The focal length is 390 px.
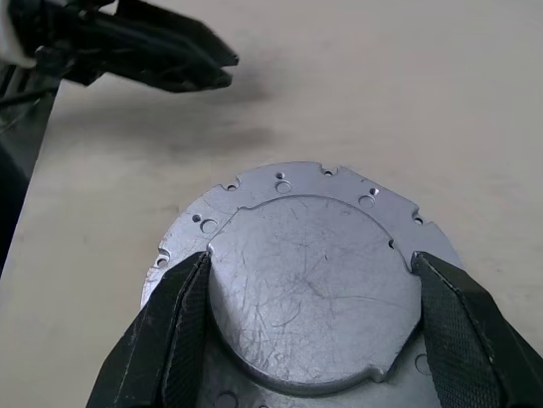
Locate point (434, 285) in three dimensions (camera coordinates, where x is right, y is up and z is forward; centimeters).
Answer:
(3.8, -1.9, 9.1)

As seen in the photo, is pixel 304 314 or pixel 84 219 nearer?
pixel 304 314

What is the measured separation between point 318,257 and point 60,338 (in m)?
0.12

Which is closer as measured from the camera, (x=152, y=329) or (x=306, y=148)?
(x=152, y=329)

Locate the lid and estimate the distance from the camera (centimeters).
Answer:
(309, 279), 9.9 centimeters

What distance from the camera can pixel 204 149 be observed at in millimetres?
223

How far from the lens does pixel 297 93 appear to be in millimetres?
250

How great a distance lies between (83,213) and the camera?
0.20 meters

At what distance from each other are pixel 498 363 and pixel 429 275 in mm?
30

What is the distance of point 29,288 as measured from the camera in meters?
0.17

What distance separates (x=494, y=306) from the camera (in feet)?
0.25

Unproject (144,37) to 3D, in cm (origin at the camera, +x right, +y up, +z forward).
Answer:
(-5.6, 7.4, 17.4)

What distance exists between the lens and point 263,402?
8.4 centimetres

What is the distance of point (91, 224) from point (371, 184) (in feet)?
0.46

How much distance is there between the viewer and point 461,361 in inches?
2.92

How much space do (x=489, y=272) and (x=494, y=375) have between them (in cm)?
9.3

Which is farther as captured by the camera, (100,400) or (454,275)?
(454,275)

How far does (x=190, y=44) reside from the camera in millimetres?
179
